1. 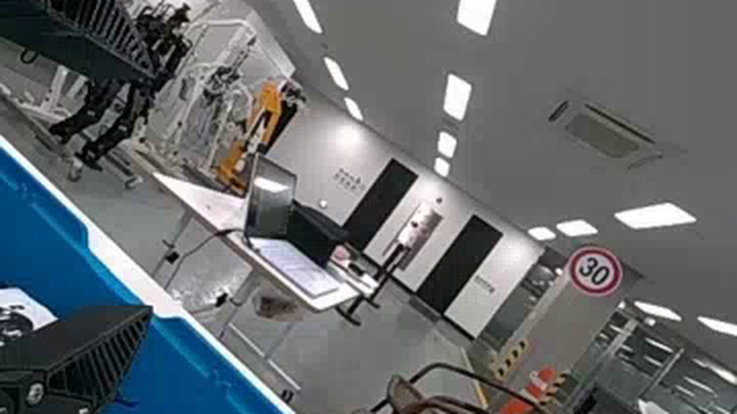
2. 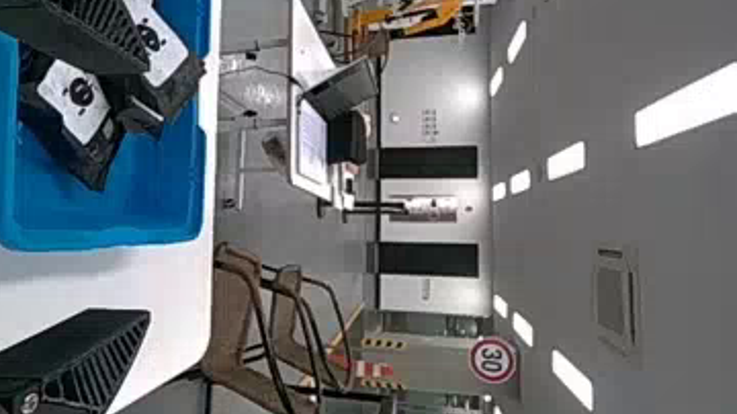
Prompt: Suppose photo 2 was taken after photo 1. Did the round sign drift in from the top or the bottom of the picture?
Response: the top

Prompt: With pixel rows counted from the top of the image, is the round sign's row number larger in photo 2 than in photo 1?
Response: yes

